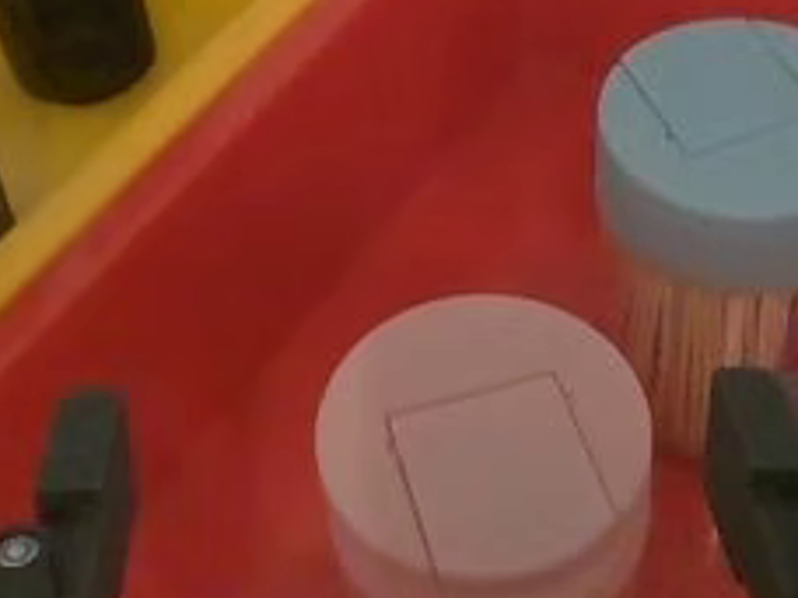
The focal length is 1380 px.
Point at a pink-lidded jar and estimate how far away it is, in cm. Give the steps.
Position in the image: (481, 424)
Endpoints: (327, 498), (649, 498)
Apparent size = 649 − 327 = 322 px
Real size ≈ 4.5 cm
Depth = focal length × real size / apparent size = 1380 × 4.5 / 322 = 19.3 cm
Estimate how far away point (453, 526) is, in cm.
18.9
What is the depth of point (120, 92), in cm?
38.0
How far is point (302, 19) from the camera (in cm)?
29.4
